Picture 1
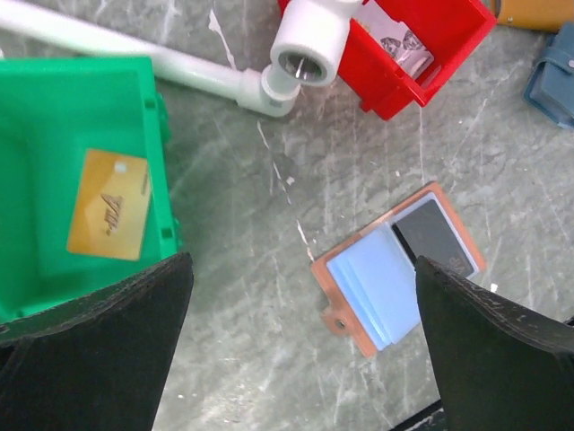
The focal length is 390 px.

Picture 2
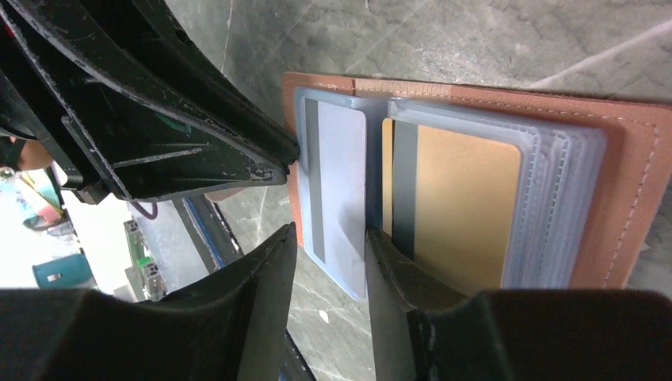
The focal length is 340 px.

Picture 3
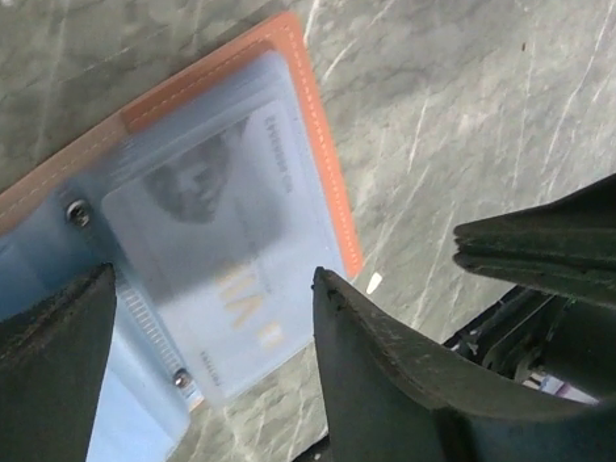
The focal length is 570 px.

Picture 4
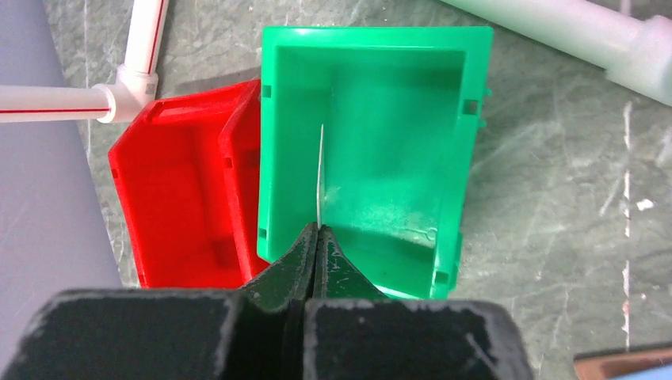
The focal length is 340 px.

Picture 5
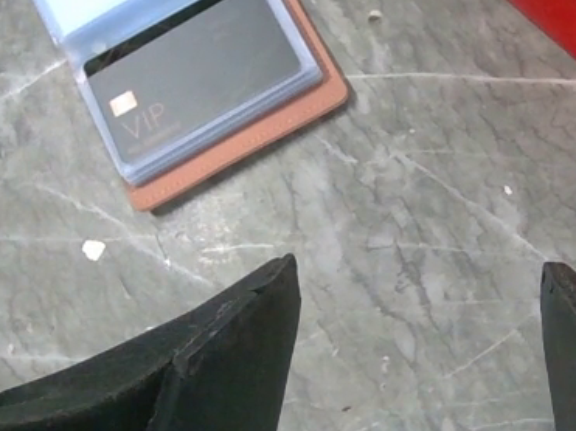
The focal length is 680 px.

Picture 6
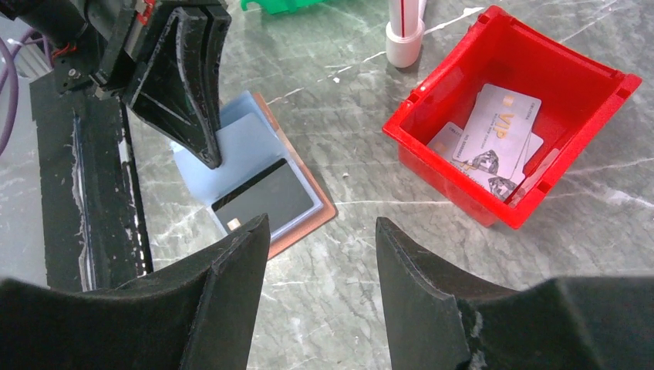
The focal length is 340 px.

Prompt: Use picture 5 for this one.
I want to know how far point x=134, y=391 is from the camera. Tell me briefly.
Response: The photo places point x=134, y=391 at a depth of 8.3 centimeters.

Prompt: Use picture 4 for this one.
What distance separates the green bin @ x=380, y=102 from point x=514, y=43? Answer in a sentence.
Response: The direct distance between the green bin @ x=380, y=102 and point x=514, y=43 works out to 9.2 centimeters.

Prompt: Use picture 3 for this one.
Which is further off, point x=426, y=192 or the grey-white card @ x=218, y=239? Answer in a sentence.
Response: Comparing point x=426, y=192 with the grey-white card @ x=218, y=239, the object at greater depth is point x=426, y=192.

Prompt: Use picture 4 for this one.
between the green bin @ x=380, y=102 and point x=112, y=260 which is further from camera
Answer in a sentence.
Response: Between the green bin @ x=380, y=102 and point x=112, y=260, the object deeper in the scene is point x=112, y=260.

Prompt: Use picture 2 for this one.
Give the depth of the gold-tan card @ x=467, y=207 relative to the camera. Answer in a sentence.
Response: The distance from the camera to the gold-tan card @ x=467, y=207 is 10.4 centimeters.

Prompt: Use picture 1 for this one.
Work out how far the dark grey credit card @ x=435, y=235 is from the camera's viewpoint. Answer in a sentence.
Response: The photo places the dark grey credit card @ x=435, y=235 at a depth of 37.2 centimeters.

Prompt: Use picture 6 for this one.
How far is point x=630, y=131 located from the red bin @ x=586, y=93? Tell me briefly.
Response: Point x=630, y=131 and the red bin @ x=586, y=93 are 5.5 centimeters apart.

